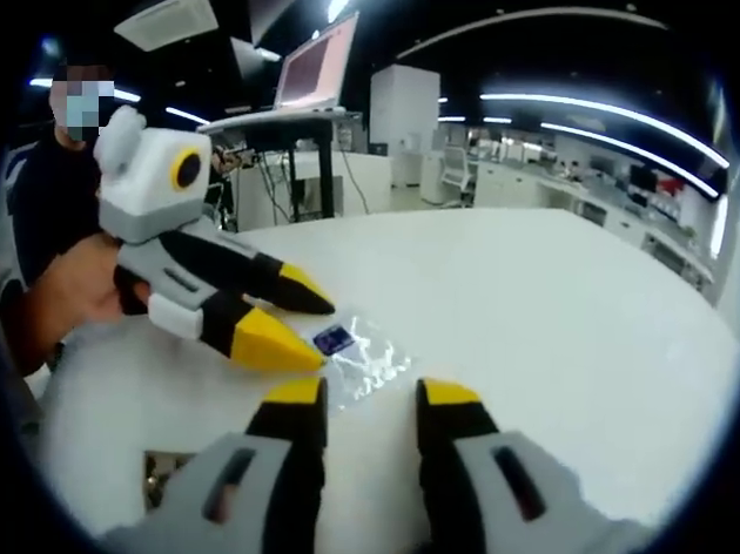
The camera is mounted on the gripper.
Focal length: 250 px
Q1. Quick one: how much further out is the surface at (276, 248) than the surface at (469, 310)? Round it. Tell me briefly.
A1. About 0.09m further away.

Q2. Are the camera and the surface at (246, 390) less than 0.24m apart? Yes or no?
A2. Yes

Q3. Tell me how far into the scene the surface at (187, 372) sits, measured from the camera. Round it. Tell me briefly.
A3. 0.12m from the camera.

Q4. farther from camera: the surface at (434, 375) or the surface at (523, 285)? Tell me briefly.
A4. the surface at (523, 285)

